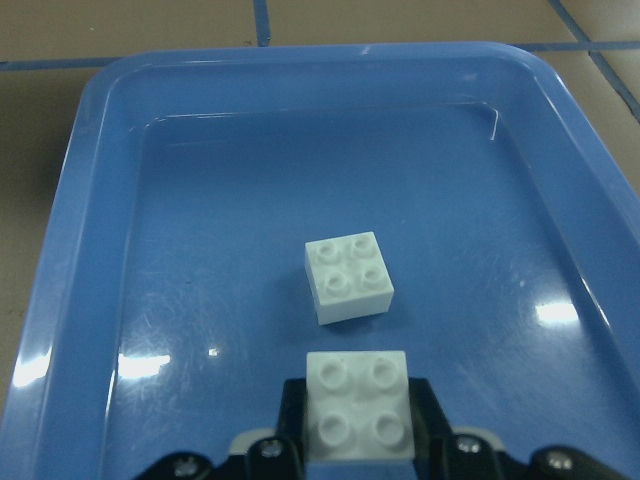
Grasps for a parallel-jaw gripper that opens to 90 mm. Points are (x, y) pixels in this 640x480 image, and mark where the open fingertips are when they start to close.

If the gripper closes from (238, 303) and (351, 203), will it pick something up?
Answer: No

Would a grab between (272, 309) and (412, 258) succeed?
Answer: Yes

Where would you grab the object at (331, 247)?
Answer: [[286, 294], [402, 273]]

